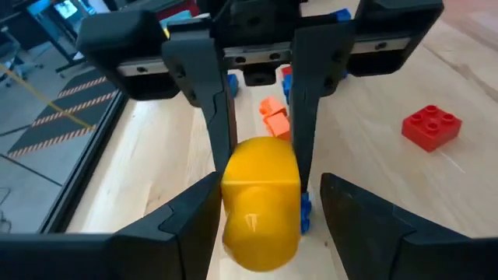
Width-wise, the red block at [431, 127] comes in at 1.4 in.
